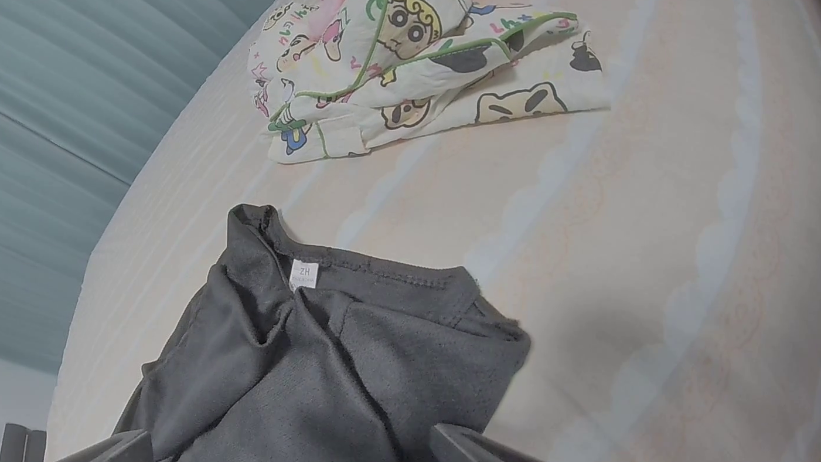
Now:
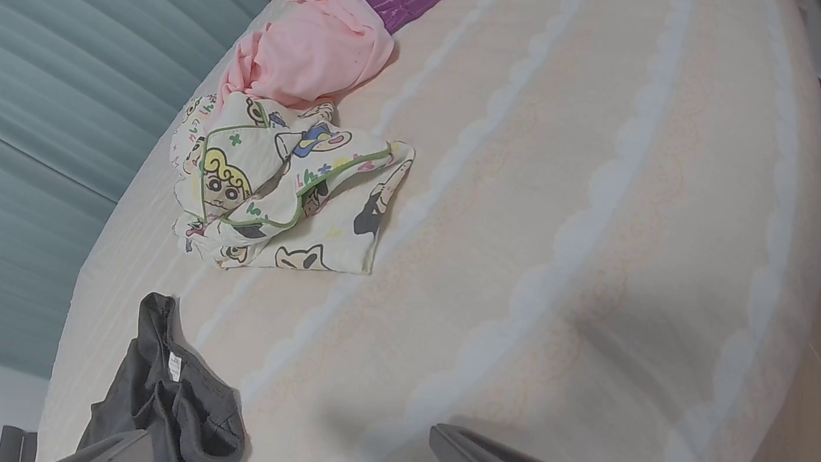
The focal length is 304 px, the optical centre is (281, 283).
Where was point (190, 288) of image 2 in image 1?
[300, 194]
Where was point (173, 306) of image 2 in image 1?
[274, 217]
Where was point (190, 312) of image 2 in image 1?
[309, 216]
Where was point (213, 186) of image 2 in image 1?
[397, 19]
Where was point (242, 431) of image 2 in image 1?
[501, 317]
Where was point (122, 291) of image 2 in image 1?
[164, 242]
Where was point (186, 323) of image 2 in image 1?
[306, 229]
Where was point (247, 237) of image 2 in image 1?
[453, 71]
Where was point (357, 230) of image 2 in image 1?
[583, 69]
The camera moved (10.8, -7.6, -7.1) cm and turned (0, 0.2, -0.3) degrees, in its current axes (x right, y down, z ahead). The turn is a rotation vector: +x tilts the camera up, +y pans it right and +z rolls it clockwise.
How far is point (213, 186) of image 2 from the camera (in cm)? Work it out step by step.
Same point in image 1: (397, 19)
Lens distortion: too large to triangulate
Estimated depth ≈ 19.6 cm
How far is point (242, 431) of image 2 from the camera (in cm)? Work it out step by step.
Same point in image 1: (501, 317)
Lens distortion: too large to triangulate
Estimated depth ≈ 17.2 cm
